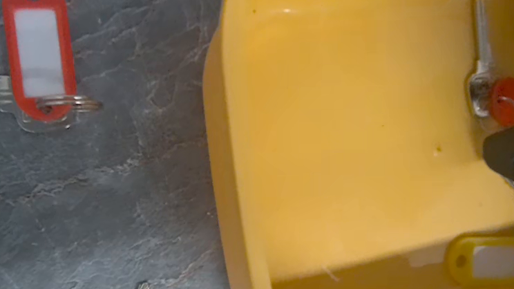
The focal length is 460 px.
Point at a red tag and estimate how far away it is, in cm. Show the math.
Location: (38, 34)
Edges: (8, 51), (71, 43)
Apparent size = √((71 - 8)² + (51 - 43)²) = 64 px
True size ≈ 2.2 cm
Distance = focal length × true size / apparent size = 460 × 2.2 / 64 = 15.8 cm
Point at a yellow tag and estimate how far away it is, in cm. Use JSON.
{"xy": [484, 258], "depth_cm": 22.1}
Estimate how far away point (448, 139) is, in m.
0.218
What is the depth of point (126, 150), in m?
0.180
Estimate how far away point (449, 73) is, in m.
0.217
